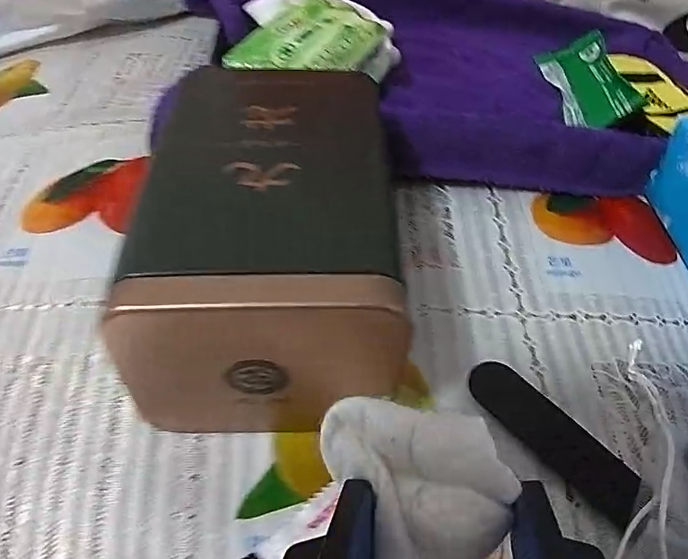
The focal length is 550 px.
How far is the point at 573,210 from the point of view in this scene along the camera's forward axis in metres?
0.258

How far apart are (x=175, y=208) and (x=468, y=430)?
9.7 cm

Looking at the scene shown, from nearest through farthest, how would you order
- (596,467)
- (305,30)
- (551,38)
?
1. (596,467)
2. (305,30)
3. (551,38)

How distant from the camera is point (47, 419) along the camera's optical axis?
0.168m

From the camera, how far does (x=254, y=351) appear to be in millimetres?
140

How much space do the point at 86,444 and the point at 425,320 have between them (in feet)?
0.429

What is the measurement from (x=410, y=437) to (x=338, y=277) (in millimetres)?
42

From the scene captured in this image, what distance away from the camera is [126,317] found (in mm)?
128

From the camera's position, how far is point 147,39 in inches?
14.27

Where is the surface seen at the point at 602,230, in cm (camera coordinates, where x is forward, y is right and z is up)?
(25.1, 12.6, 2.7)

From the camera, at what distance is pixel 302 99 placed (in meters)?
0.189

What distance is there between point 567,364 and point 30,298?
0.715 feet

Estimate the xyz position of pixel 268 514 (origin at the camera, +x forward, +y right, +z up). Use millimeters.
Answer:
(153, -24, -69)

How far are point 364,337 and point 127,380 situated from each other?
6.8 cm

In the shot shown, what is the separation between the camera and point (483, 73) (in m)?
0.344

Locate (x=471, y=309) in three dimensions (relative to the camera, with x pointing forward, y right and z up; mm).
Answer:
(213, 50, -11)

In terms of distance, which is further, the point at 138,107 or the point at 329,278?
the point at 138,107

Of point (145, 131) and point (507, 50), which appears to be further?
point (507, 50)

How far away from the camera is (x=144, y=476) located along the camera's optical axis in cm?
15.8

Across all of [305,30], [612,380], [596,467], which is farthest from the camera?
[305,30]

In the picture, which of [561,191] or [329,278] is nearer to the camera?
[329,278]

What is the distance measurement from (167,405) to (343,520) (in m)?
0.080

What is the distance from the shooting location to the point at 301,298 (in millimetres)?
130
